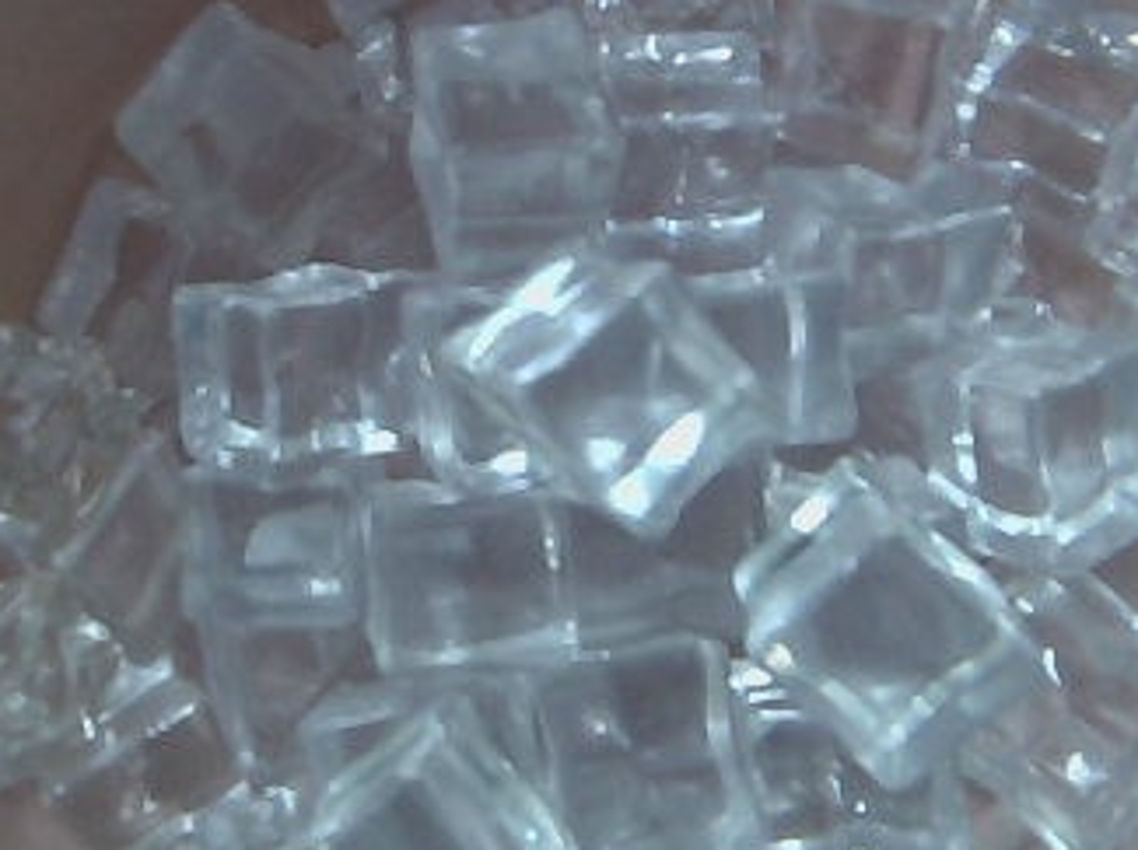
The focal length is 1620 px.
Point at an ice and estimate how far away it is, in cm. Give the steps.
Position in the image: (600, 362)
Endpoints: (521, 284), (706, 480)
Size in the image = √((706 - 521)² + (480 - 284)²) = 270 px
Real size ≈ 2.8 cm
Distance = focal length × real size / size in the image = 1620 × 2.8 / 270 = 16.8 cm
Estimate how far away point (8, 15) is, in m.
0.164
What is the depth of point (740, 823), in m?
0.193
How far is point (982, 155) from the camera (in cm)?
20.0
